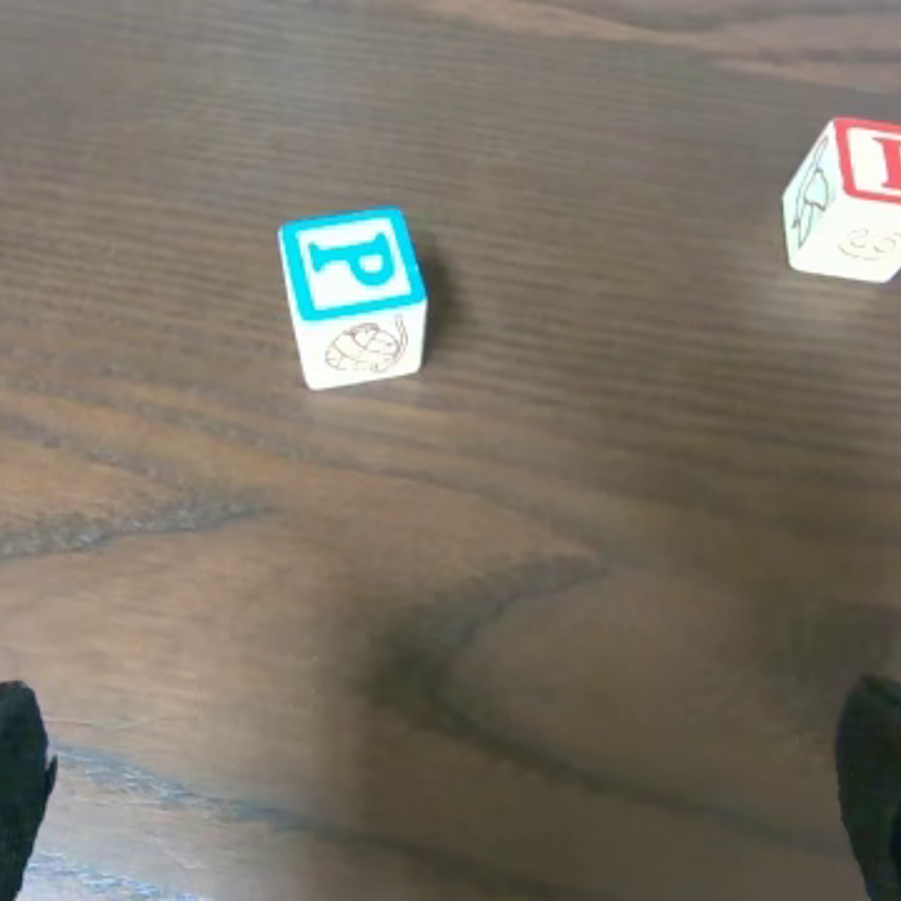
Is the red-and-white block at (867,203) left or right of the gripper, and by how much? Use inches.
right by 4.4 in
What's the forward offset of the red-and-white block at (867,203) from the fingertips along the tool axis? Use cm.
about 14.3 cm
